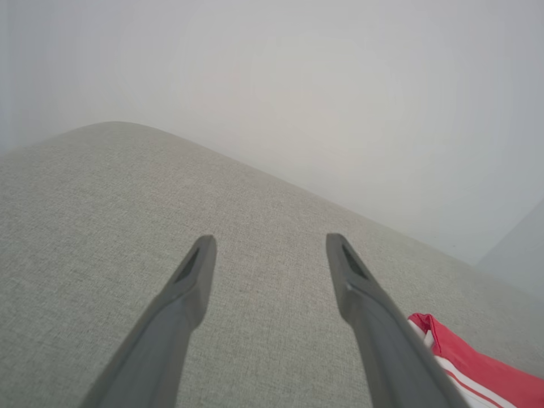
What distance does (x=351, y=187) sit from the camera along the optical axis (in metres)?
0.720

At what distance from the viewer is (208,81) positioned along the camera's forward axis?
2.065ft

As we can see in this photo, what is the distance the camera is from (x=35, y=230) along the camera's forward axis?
0.765ft

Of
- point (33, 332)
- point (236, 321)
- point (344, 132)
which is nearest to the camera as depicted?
point (33, 332)

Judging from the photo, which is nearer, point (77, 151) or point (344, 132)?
point (77, 151)

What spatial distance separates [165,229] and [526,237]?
0.917 m

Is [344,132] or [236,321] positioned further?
[344,132]

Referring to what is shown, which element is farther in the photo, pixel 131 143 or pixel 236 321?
pixel 131 143

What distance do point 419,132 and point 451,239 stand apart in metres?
0.333

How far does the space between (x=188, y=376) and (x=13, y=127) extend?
0.938 metres

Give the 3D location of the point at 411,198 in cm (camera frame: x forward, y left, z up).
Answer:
(71.7, -36.0, 1.5)

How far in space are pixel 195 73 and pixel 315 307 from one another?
574mm

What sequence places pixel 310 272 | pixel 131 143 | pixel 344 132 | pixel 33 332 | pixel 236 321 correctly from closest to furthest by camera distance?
pixel 33 332
pixel 236 321
pixel 310 272
pixel 131 143
pixel 344 132

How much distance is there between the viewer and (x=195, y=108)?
2.175 feet

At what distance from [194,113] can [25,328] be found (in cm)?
57.7

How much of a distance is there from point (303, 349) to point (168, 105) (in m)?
0.627

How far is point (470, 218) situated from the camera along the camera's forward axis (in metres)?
0.728

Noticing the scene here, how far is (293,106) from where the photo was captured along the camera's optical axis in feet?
2.091

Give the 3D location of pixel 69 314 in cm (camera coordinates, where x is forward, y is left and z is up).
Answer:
(19.3, 14.1, -7.7)

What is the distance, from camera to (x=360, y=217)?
462 mm

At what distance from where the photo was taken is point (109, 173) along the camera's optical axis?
332 mm

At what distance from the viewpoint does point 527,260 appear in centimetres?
74.5

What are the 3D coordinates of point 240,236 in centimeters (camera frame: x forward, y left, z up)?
(31.3, 3.5, -3.6)
